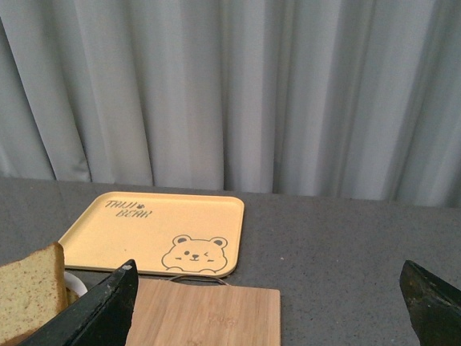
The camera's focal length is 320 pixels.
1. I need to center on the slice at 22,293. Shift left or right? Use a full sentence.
With respect to the fingers, the slice at 22,293 is located on the left.
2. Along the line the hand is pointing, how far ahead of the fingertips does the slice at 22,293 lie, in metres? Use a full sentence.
The approach-axis offset between the TCP and the slice at 22,293 is 0.182 m.
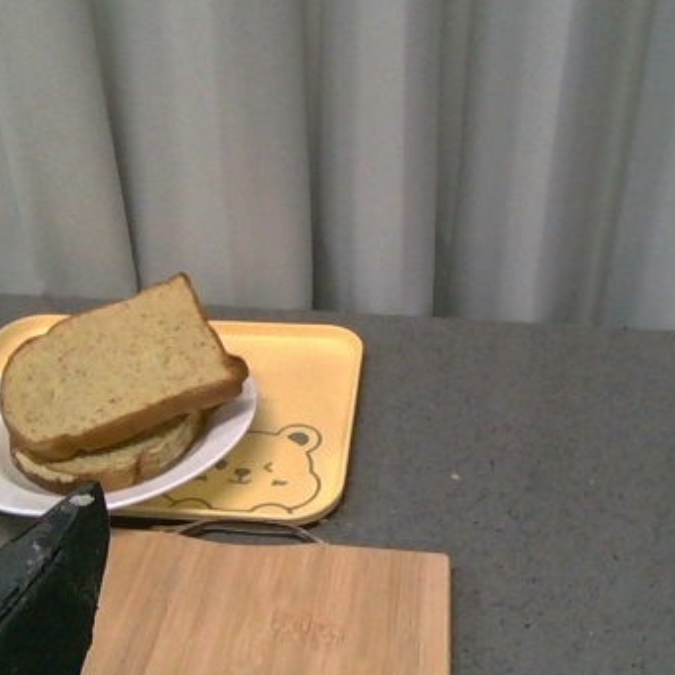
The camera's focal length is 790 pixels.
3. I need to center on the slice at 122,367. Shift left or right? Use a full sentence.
With respect to the fingers, the slice at 122,367 is located on the left.
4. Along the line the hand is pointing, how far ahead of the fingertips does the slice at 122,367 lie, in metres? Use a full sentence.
The approach-axis offset between the TCP and the slice at 122,367 is 0.337 m.
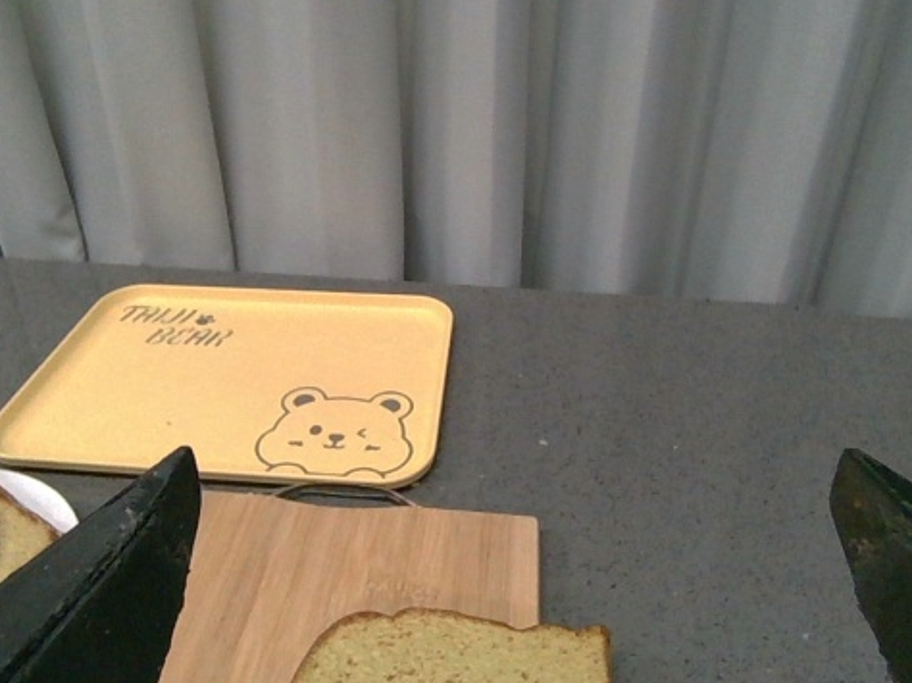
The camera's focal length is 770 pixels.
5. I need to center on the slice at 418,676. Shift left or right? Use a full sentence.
With respect to the fingers, the slice at 418,676 is located on the left.
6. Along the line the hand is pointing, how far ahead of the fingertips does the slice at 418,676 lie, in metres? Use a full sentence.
The approach-axis offset between the TCP and the slice at 418,676 is 0.140 m.
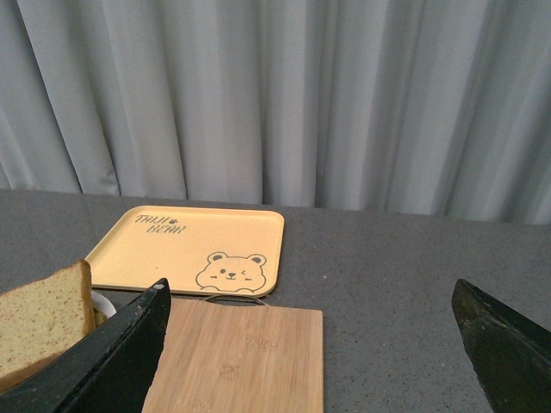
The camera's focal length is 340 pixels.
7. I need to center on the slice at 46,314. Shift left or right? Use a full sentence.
With respect to the fingers, the slice at 46,314 is located on the left.
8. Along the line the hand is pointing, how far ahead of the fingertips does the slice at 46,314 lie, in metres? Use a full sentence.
The approach-axis offset between the TCP and the slice at 46,314 is 0.183 m.
